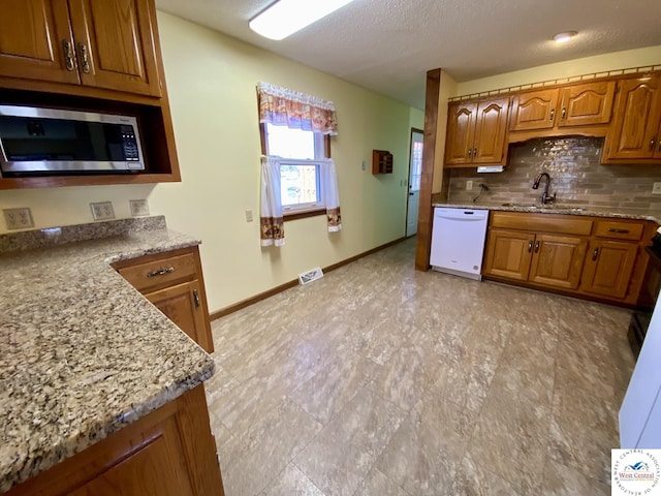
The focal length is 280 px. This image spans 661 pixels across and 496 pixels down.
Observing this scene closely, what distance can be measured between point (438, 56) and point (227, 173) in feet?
7.43

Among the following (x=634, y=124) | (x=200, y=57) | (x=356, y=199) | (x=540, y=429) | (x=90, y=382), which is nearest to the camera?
(x=90, y=382)

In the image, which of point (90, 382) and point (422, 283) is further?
point (422, 283)

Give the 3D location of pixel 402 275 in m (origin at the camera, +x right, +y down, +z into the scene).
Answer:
(0.90, 0.34, 3.49)

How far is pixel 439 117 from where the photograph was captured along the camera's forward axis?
3172mm

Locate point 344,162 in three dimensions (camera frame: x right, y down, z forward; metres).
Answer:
(0.17, -1.06, 3.49)

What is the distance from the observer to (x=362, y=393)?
1.65 meters

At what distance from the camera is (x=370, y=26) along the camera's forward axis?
6.95 ft

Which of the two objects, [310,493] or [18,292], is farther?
[310,493]

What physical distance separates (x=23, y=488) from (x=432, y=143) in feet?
11.8

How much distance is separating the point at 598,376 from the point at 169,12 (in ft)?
12.0

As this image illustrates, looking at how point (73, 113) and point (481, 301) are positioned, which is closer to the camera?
point (73, 113)

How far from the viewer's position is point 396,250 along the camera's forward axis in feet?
15.0

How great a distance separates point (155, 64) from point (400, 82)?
9.16ft

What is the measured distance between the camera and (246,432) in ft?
4.63

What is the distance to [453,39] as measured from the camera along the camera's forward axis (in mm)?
2340

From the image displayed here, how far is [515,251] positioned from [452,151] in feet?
4.51

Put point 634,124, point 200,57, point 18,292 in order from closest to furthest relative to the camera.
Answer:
1. point 18,292
2. point 200,57
3. point 634,124

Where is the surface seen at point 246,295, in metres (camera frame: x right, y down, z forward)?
(-0.82, 0.46, 2.73)

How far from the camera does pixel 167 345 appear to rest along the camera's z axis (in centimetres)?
65

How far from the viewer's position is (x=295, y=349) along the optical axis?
2.06 metres

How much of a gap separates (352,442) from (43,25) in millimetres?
2348

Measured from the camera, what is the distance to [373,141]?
153 inches
